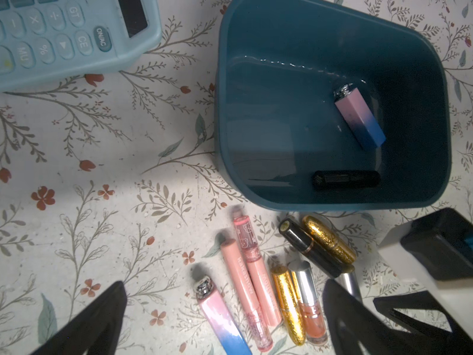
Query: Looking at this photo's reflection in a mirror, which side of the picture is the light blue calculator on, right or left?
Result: Right.
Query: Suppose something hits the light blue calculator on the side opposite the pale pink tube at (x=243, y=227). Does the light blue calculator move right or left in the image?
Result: Right.
